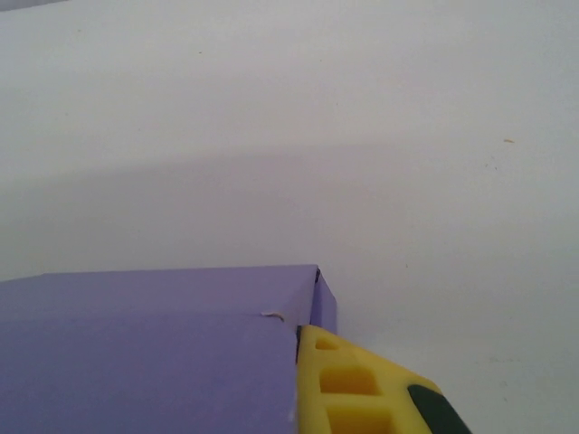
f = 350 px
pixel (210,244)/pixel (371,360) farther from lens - Pixel (210,244)
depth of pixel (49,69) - 30.7 centimetres
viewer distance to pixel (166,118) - 26.2 centimetres
